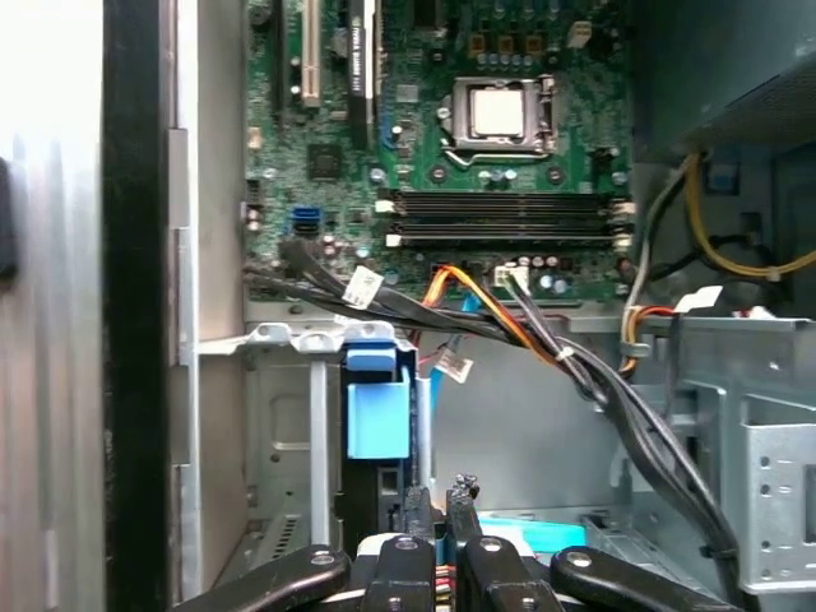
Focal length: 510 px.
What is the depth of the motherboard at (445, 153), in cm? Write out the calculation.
Physical size ≈ 24.4 cm
Edges: (247, 153), (629, 153)
Size in pixels = 629 - 247 = 382 px
Depth = focal length × physical size / size in pixels = 510 × 24.4 / 382 = 32.6 cm
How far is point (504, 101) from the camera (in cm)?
31.7
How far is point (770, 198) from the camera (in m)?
0.34
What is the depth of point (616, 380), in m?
0.26
